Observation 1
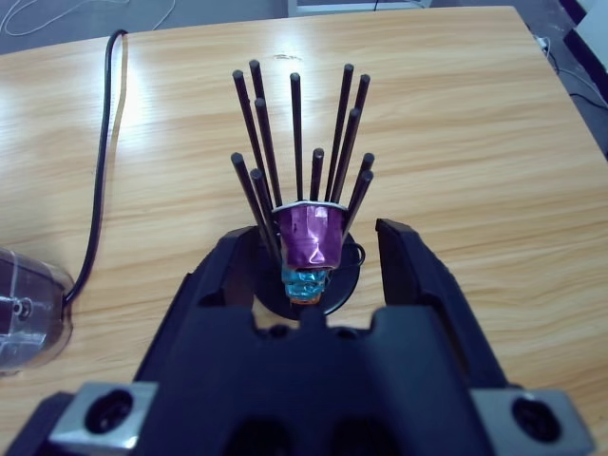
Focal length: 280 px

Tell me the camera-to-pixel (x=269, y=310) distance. about 26.6 centimetres
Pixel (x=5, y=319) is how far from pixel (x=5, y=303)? about 1.1 centimetres
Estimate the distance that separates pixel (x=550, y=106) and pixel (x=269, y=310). about 44.0 centimetres
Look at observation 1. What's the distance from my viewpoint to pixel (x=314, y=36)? about 38.7 centimetres
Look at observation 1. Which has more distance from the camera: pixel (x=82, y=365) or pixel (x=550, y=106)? pixel (x=550, y=106)
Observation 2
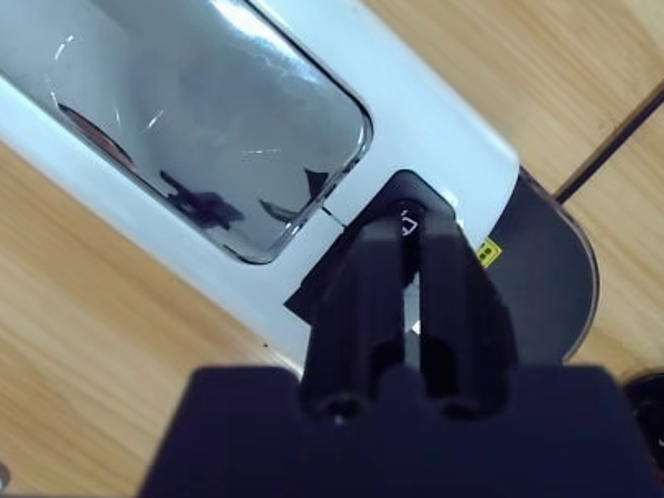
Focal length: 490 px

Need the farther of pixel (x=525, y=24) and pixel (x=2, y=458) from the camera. pixel (x=2, y=458)
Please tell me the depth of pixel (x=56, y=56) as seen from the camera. about 12.6 centimetres
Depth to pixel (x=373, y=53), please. about 12.2 centimetres
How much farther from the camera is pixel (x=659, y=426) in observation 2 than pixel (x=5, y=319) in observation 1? 14.6 centimetres
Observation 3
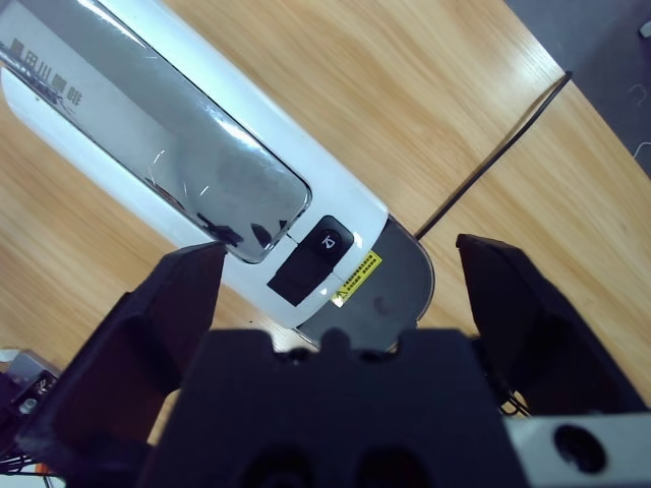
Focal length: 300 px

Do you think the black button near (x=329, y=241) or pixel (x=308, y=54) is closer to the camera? the black button near (x=329, y=241)
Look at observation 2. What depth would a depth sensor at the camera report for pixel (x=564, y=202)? about 33.3 centimetres
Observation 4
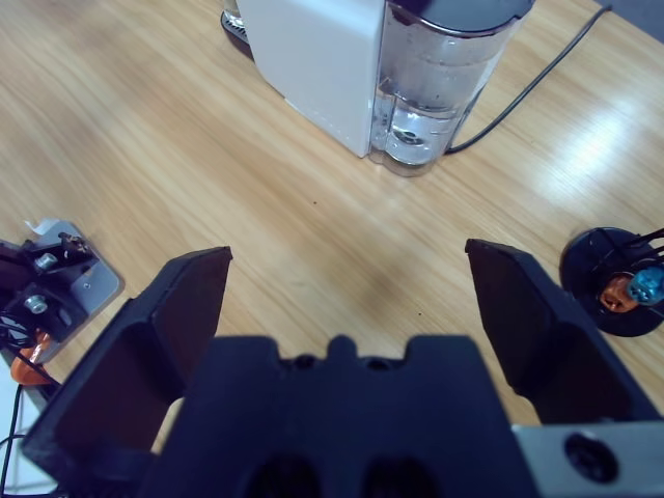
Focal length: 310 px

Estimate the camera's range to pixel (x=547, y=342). about 7.5 centimetres
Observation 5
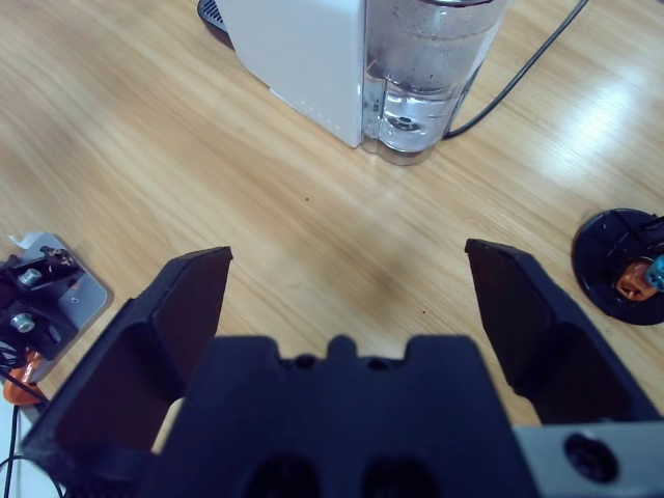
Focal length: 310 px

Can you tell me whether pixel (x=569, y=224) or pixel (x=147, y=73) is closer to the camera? pixel (x=569, y=224)
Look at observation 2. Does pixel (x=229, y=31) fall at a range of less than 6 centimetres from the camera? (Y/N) N
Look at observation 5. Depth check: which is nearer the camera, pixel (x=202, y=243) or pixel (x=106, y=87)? pixel (x=202, y=243)
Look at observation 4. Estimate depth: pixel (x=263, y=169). about 34.7 centimetres
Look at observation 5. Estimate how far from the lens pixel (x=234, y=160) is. about 33.1 centimetres
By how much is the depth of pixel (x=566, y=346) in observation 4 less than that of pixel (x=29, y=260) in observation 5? 20.5 centimetres
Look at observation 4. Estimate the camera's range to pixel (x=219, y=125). about 36.5 centimetres
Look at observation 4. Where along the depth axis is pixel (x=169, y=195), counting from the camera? about 34.0 centimetres
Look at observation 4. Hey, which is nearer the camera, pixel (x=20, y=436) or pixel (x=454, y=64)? pixel (x=454, y=64)
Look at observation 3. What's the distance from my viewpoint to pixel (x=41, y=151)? about 32.7 centimetres
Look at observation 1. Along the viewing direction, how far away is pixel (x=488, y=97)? about 36.3 centimetres
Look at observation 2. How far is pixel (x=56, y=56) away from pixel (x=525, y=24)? about 29.0 centimetres
